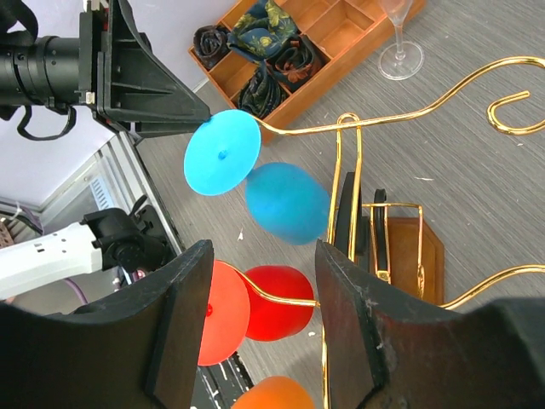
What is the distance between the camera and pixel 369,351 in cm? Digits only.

7.2

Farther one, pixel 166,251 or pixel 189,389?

pixel 166,251

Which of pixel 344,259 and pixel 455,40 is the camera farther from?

pixel 455,40

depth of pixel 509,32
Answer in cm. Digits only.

47.2

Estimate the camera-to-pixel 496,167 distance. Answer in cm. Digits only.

43.5

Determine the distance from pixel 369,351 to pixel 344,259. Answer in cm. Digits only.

4.7

